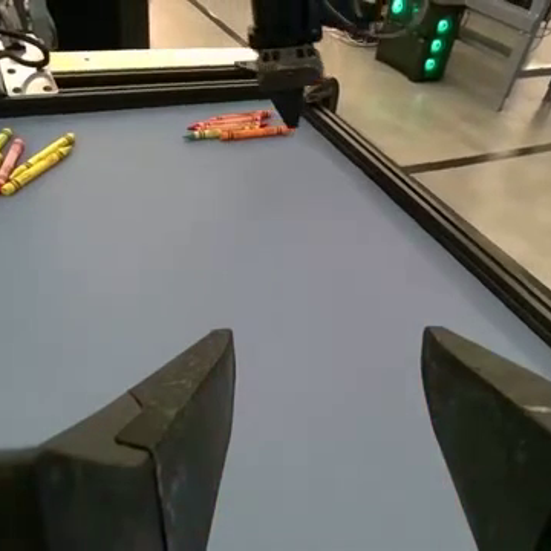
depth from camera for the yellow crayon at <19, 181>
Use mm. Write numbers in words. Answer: Four hundred thirty-three millimetres
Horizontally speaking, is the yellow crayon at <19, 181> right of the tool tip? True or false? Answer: False
